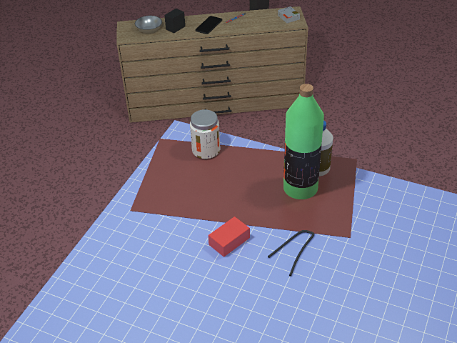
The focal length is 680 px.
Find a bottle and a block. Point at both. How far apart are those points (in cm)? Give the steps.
Bottle: pixel (303, 145), depth ≈ 158.3 cm
Block: pixel (228, 236), depth ≈ 157.3 cm
Offset in the image plane ≈ 27.3 cm
Depth offset = 158.3 - 157.3 = 1.0 cm
Distance = √(offset in the image plane² + depth offset²) = √(27.3² + 1.0²) = 27.3 cm
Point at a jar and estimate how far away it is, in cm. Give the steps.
Position in the image: (205, 133)
Edges: (203, 109), (206, 158)
Size in pixels = √((206 - 203)² + (158 - 109)²) = 49 px
True size ≈ 12.9 cm
Depth = focal length · true size / size in pixels = 680 · 12.9 / 49 = 179.0 cm
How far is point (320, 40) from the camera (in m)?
3.775
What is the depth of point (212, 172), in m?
1.786
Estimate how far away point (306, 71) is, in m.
3.557
